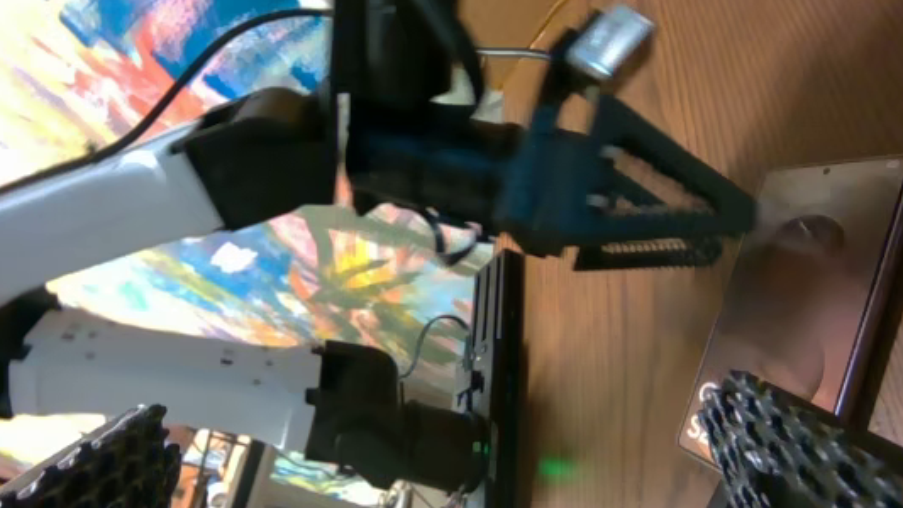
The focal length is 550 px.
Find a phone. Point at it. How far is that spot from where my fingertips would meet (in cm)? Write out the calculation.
Where the fingertips would meet: pixel (417, 436), depth ≈ 9.5 cm
Phone: pixel (814, 271), depth ≈ 26.2 cm
Ahead = object depth − fingertip depth = 26.2 − 9.5 = 16.7 cm
Right of the fingertips ≈ 19.1 cm
Down from the fingertips ≈ -1.7 cm
Distance = √(ahead² + right² + down²) = √(16.7² + 19.1² + (-1.7)²) = 25.4 cm
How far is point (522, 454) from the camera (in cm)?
42.8
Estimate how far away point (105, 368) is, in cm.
35.1
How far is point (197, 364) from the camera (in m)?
0.371
